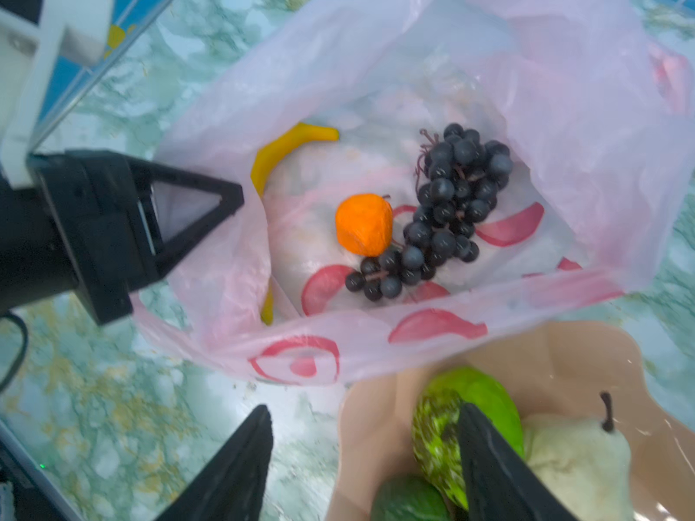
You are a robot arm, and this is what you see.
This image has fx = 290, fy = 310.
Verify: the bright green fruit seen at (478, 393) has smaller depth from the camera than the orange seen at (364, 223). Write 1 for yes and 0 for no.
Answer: 1
